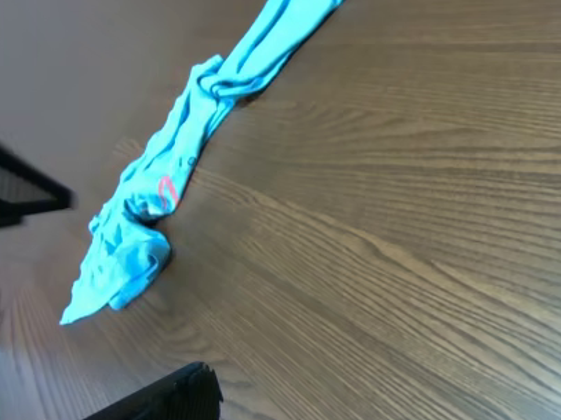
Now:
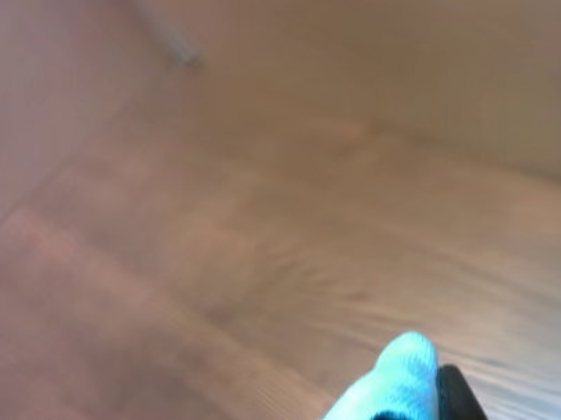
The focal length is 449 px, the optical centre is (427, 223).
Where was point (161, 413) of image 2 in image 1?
[206, 283]
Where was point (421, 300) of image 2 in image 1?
[461, 107]
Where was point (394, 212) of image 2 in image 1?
[428, 26]
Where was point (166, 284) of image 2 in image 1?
[213, 167]
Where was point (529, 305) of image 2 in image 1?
out of view
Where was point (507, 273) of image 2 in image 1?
out of view
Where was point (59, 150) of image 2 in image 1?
[137, 82]
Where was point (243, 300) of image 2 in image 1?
[276, 162]
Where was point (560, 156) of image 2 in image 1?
out of view
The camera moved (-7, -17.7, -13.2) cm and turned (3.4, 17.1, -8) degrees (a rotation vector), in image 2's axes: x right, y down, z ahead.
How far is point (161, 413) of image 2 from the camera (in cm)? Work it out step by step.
Match in image 1: (206, 283)
Lens distortion: small
Without the rotation = (206, 283) rotated by (-3.4, -17.1, 8) degrees = (-10, 278)
Parallax in x = -10 - 161 = -171 px
Pixels from centre = -10 - 427 = -437 px
Depth = (focal length × move right - pixels from centre × move ahead) / parallax = (449 × (-7) - (-437) × (-13.2)) / (-171) = (-3143 - 5768.4) / (-171) = -8911.4 / (-171) = 52.1 cm
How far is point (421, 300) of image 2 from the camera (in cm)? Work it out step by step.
Match in image 1: (461, 107)
Lens distortion: small
Without the rotation = (461, 107) rotated by (-3.4, -17.1, 8) degrees = (340, 130)
Parallax in y = 130 - 300 = -170 px
Pixels from centre = 130 - 223 = -93 px
Depth = (focal length × move down - pixels from centre × move ahead) / parallax = (449 × (-17.7) - (-93) × (-13.2)) / (-170) = (-7947.3 - 1227.6) / (-170) = -9174.9 / (-170) = 54.0 cm
